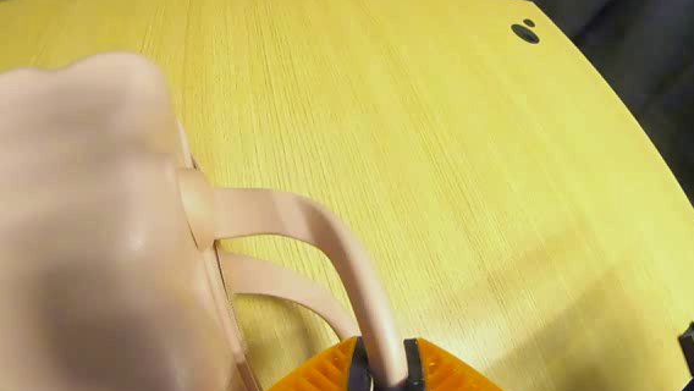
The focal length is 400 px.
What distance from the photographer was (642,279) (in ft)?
1.255

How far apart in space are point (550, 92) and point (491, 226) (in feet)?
0.984

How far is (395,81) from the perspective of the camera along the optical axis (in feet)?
1.425

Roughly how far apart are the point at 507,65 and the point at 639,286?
1.305 ft

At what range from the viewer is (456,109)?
0.441m

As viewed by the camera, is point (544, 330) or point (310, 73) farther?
point (310, 73)

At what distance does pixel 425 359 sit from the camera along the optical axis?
12.3 centimetres

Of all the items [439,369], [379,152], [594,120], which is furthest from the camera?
[594,120]

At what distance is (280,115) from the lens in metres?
0.373

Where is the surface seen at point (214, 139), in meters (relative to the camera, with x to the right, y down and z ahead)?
(-0.121, -0.055, 0.341)

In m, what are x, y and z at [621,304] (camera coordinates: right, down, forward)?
(0.302, 0.149, 0.353)

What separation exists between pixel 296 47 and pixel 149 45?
170 millimetres

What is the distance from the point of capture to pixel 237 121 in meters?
0.358

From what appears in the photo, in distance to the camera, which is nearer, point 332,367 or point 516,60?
point 332,367

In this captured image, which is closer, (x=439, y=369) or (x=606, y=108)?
(x=439, y=369)

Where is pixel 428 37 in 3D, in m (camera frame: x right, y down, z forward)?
(0.106, -0.245, 0.494)

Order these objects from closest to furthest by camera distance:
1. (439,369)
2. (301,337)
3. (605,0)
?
(439,369) → (301,337) → (605,0)

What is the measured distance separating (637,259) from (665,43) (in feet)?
2.229

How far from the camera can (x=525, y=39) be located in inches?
22.61

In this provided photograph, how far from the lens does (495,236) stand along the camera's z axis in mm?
366

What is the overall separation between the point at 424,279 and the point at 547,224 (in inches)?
6.76

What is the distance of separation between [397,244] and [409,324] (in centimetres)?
7.9

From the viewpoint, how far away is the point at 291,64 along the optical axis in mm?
407
